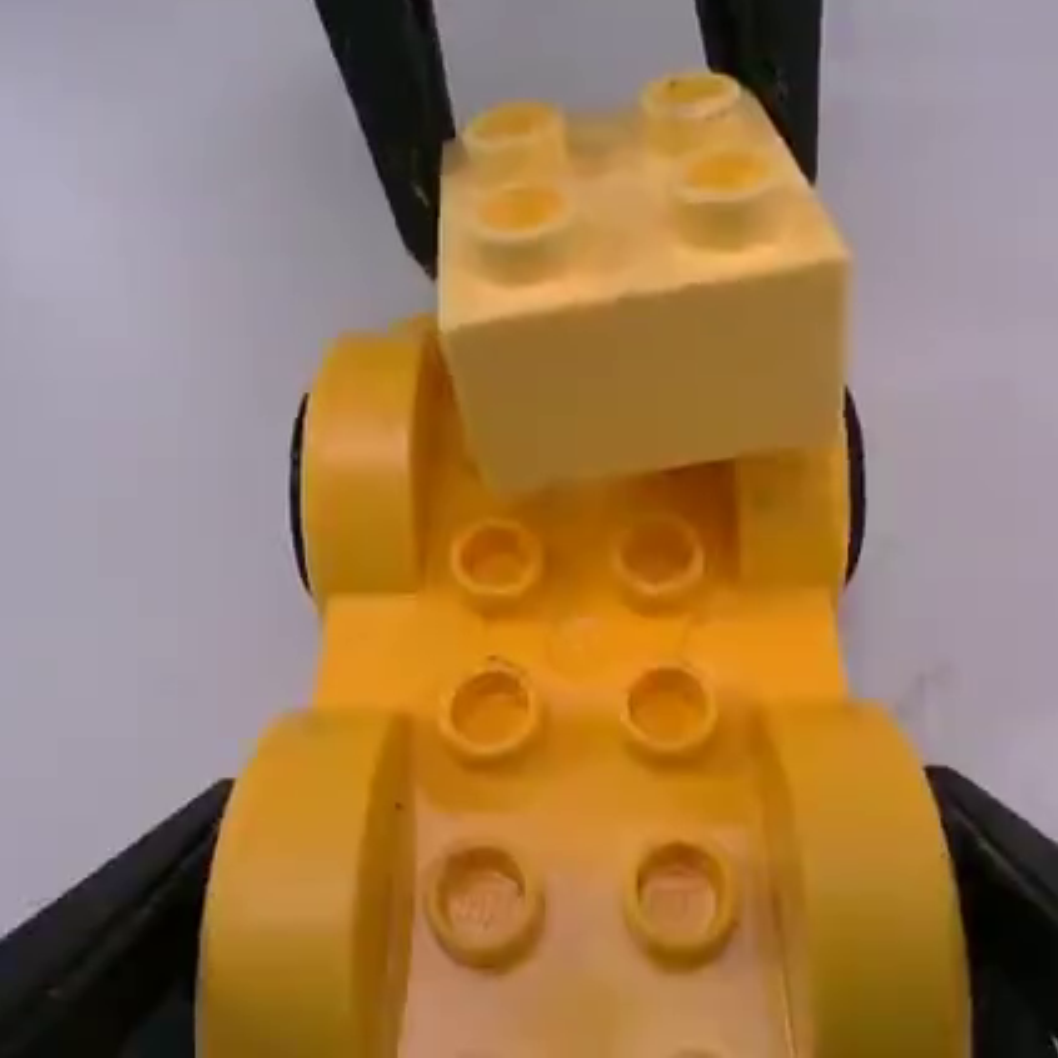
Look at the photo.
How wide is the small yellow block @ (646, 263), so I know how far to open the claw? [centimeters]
About 3.2 cm.
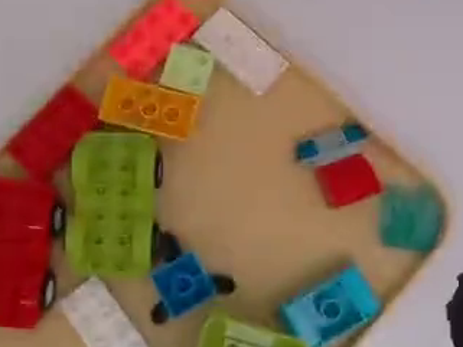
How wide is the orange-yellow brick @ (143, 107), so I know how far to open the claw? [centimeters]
About 3.2 cm.
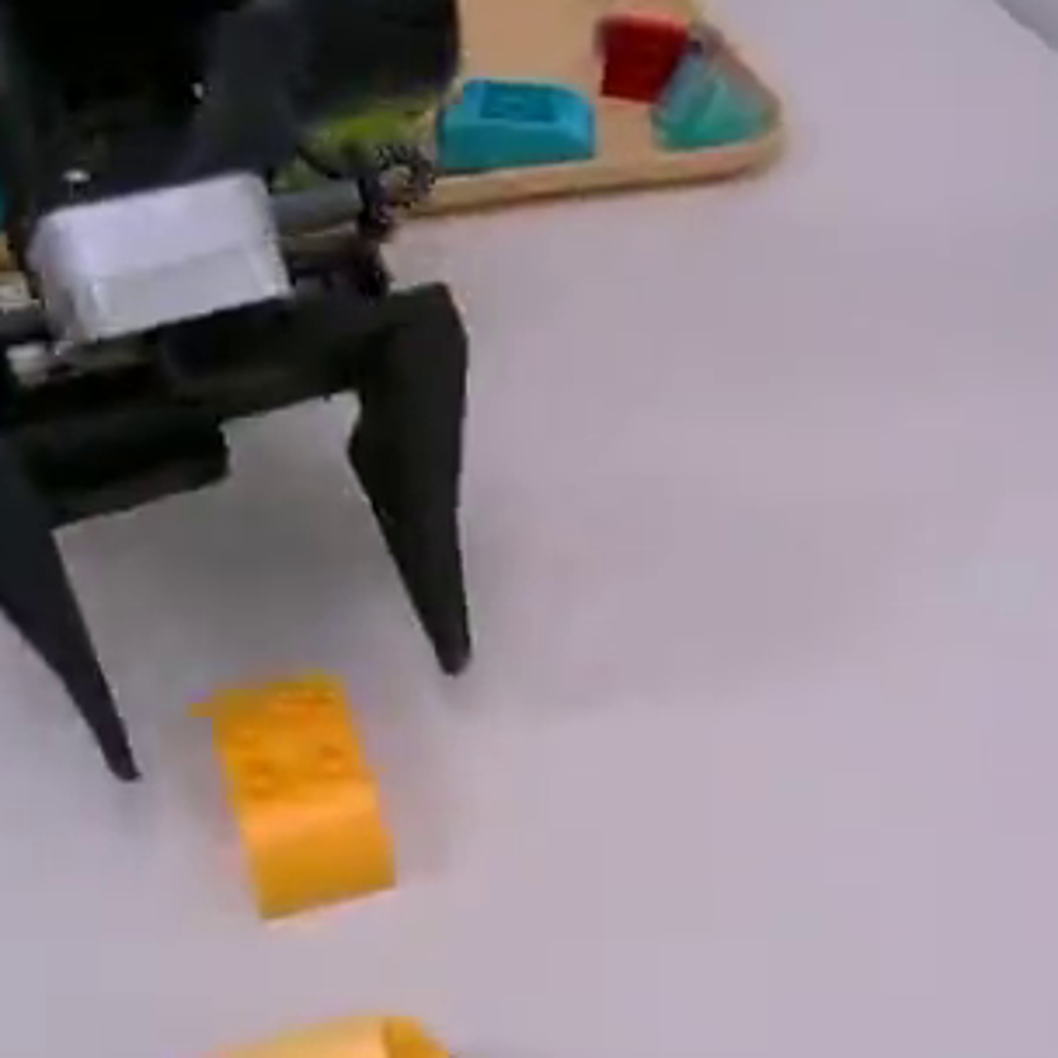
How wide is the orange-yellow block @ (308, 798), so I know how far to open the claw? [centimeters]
About 3.0 cm.
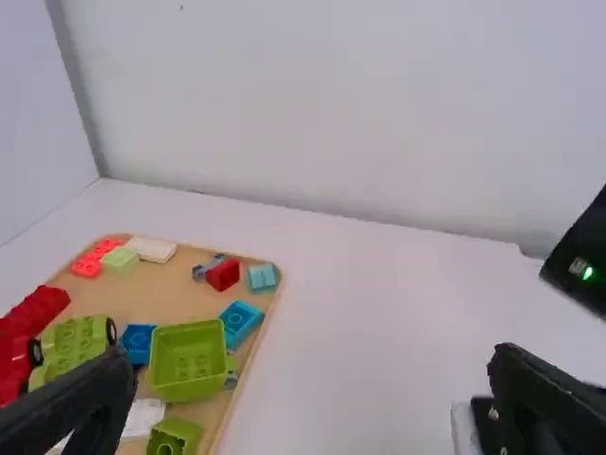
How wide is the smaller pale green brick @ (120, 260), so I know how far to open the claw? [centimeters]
About 3.7 cm.
